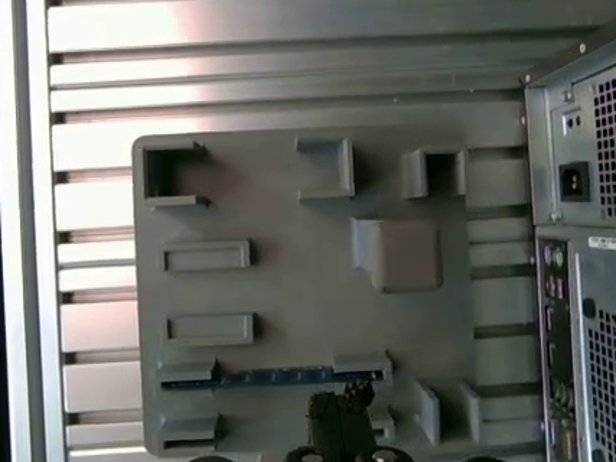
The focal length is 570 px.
Q: How far into the scene is point <377, 316>, counting from the camera?
A: 37.9 centimetres
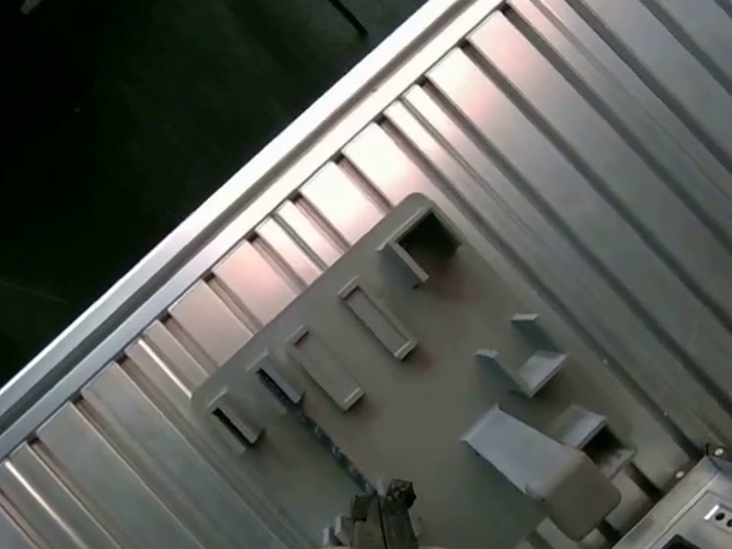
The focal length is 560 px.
Q: How far into the scene is point <576, 146>, counting from the camera?
A: 39.6 centimetres
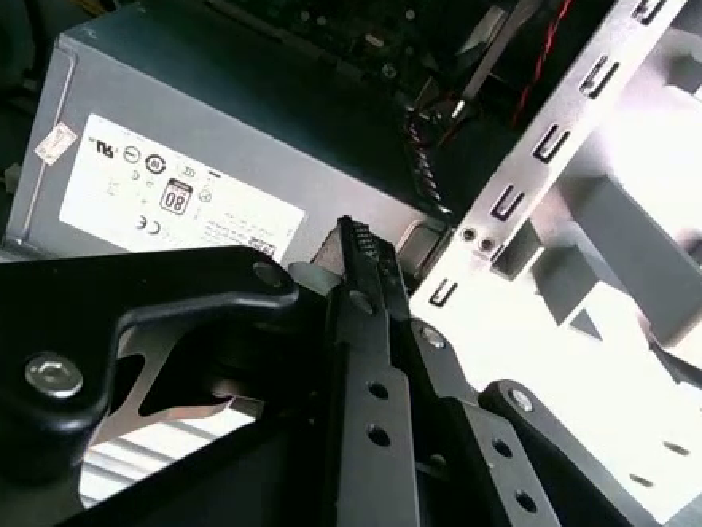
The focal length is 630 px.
Q: How far into the scene is point <2, 15>, counting from the camera?
A: 32.4 centimetres
